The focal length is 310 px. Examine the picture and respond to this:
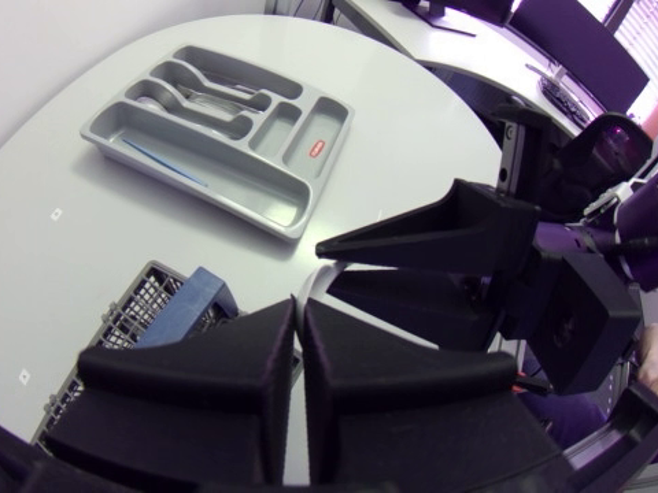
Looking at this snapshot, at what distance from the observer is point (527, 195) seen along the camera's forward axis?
0.396ft

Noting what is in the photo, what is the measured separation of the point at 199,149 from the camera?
0.403 meters

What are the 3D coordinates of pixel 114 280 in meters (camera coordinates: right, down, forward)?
(-0.256, 0.046, 0.308)

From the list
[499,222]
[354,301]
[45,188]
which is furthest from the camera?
[45,188]

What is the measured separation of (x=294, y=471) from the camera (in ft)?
0.908

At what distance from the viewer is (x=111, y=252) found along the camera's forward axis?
1.050 ft

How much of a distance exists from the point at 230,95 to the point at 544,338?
0.523 m

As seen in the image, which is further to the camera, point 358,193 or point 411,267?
point 358,193

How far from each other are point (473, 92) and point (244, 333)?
1944 millimetres

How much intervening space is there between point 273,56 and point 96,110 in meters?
0.386

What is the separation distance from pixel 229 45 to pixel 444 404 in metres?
0.742

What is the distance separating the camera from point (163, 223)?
0.357m

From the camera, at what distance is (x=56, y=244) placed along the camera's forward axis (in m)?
0.296

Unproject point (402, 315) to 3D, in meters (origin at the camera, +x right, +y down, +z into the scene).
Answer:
(0.032, 0.030, 0.132)

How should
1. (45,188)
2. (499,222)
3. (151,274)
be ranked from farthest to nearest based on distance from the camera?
(45,188) > (151,274) > (499,222)

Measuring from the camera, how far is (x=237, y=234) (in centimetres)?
38.0

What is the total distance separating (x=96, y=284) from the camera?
0.298 meters

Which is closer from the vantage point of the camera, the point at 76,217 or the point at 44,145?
the point at 76,217

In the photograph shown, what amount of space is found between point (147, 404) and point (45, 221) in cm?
45.8

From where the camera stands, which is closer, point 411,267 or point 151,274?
point 411,267

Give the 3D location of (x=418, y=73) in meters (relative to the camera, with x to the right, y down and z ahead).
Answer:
(0.248, -0.448, 0.703)

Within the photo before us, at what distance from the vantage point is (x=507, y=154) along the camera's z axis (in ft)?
0.400

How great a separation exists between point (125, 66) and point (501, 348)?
33.11 inches
